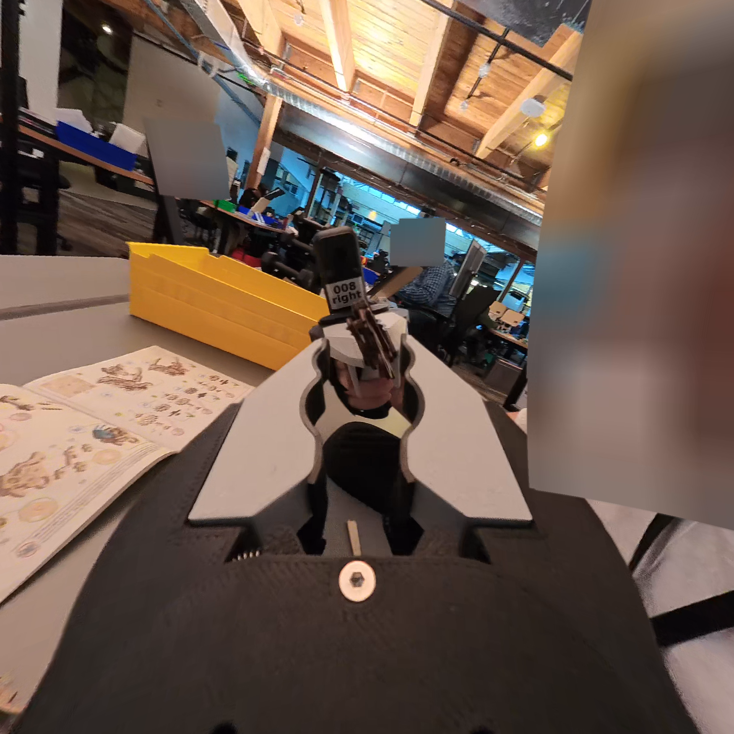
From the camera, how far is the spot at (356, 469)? About 312 mm.
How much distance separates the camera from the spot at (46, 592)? About 155 mm.
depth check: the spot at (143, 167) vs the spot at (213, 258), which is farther The spot at (143, 167).
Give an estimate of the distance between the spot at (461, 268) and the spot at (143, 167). About 2264 mm.
